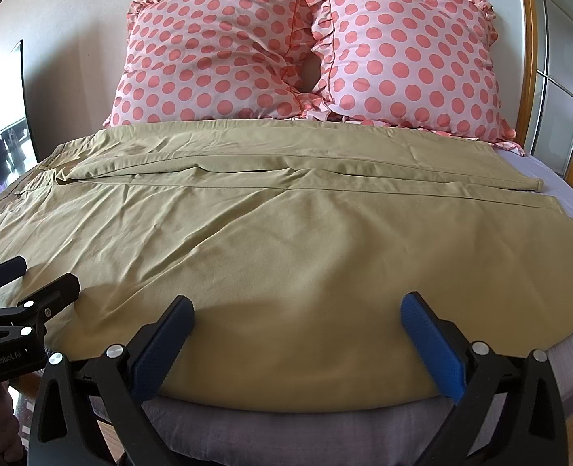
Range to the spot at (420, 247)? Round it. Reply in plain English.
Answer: Seen from the camera, the spot at (420, 247) lies at a depth of 14 centimeters.
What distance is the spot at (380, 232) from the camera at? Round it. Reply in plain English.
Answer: The depth at the spot at (380, 232) is 16 centimeters.
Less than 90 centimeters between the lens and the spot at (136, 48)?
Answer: Yes
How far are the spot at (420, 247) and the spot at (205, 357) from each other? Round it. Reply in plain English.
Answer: distance from the spot at (420, 247) to the spot at (205, 357) is roughly 14 centimeters
